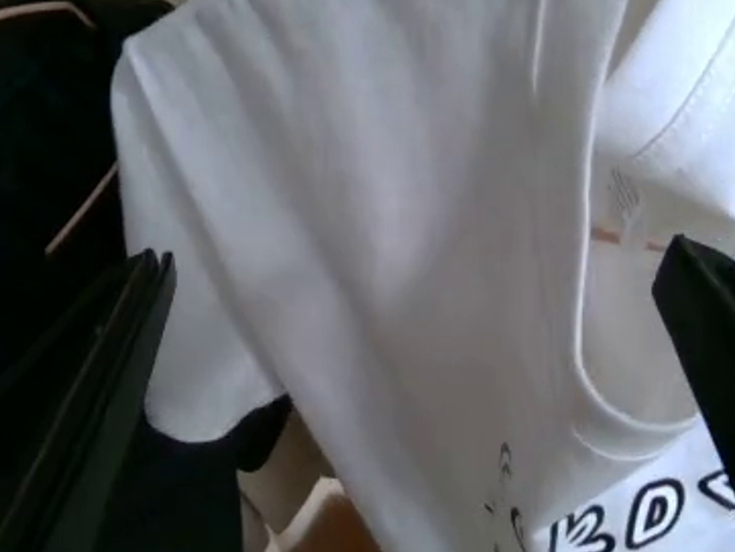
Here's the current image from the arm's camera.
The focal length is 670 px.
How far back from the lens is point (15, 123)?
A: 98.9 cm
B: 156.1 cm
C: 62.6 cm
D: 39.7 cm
D
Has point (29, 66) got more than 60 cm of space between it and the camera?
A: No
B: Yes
A
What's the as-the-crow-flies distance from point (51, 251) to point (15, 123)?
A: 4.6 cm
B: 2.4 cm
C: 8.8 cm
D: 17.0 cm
C
